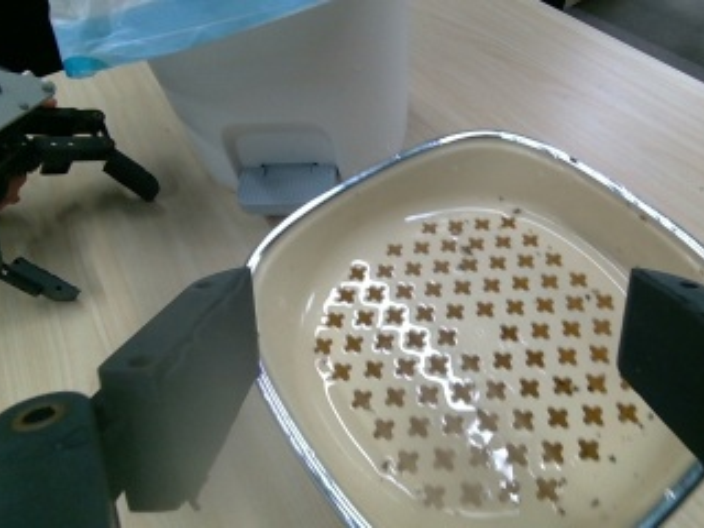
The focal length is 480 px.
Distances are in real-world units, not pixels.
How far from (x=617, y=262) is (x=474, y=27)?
0.40m

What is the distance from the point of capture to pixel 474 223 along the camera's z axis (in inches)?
7.87

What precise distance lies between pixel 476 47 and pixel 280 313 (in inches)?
15.96

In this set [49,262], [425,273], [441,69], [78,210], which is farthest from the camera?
[441,69]

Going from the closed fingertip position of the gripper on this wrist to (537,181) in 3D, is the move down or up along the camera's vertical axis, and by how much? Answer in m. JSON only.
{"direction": "up", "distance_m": 0.040}

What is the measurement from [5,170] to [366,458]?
309mm

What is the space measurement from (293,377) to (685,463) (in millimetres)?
114

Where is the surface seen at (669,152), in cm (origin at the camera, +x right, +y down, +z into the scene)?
(24.8, -8.7, 35.0)

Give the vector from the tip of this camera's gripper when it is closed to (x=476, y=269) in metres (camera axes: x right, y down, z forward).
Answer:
(0.030, -0.004, 0.075)

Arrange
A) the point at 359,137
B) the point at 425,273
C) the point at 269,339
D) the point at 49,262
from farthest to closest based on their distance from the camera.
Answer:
the point at 49,262, the point at 359,137, the point at 425,273, the point at 269,339

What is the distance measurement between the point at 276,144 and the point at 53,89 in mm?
130

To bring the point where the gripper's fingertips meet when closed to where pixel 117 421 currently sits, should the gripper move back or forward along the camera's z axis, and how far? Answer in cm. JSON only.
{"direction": "back", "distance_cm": 4.6}

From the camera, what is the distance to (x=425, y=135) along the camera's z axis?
39.5 centimetres

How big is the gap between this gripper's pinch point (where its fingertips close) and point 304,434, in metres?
0.06

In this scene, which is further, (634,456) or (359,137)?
(359,137)

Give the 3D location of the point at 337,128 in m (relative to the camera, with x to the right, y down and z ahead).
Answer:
(-0.008, -0.088, 0.312)

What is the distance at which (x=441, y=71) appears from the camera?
44.8cm

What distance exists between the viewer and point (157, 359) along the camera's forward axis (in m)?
0.07

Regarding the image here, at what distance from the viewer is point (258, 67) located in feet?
0.90

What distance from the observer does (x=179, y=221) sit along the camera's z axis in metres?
0.37

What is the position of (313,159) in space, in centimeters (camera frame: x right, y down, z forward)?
(-2.6, -7.4, 34.1)

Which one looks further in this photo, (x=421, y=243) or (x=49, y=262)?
(x=49, y=262)

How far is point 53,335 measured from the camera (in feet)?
1.06

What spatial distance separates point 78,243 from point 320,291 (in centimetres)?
26.4

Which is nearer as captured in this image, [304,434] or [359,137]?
[304,434]

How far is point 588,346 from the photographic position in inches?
6.33

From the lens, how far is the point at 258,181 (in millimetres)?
341
